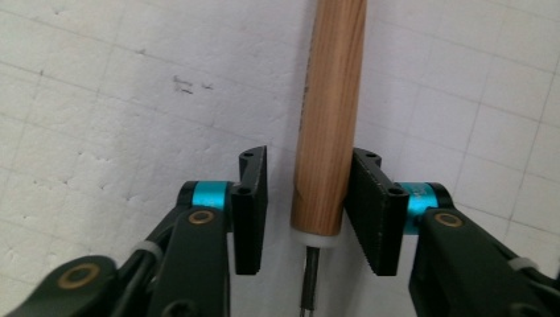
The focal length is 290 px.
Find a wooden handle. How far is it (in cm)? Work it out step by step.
Pixel: (324, 159)
Opposite edges: (302, 113), (355, 119)
Size in pixels = √((355 - 302)² + (119 - 113)²) = 53 px
True size ≈ 1.5 cm
Distance = focal length · true size / size in pixels = 290 · 1.5 / 53 = 8.2 cm
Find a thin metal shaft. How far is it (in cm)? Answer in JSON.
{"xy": [312, 259], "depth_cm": 8.1}
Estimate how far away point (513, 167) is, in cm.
11.1
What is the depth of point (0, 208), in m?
0.112
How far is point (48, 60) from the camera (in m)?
0.114
